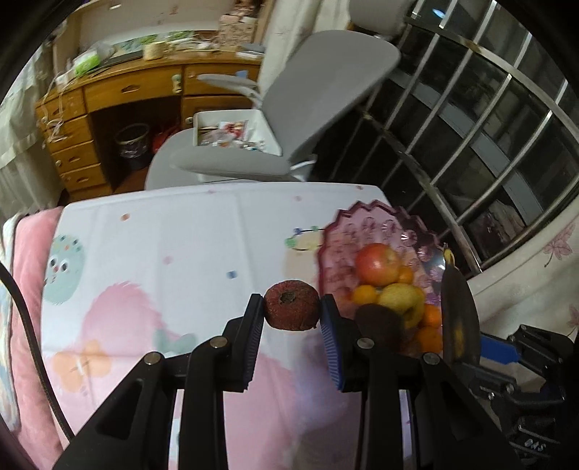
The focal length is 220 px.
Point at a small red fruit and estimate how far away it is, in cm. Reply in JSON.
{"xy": [379, 263], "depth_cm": 27.8}
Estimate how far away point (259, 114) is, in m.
0.717
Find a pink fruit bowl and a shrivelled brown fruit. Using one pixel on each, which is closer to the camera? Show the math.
Pink fruit bowl: pixel (360, 226), depth: about 32.2 cm
Shrivelled brown fruit: pixel (292, 302), depth: about 11.3 cm
Depths: 11.3 < 32.2
Closer to the camera: shrivelled brown fruit
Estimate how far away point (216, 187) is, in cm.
35.3
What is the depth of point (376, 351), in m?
0.072
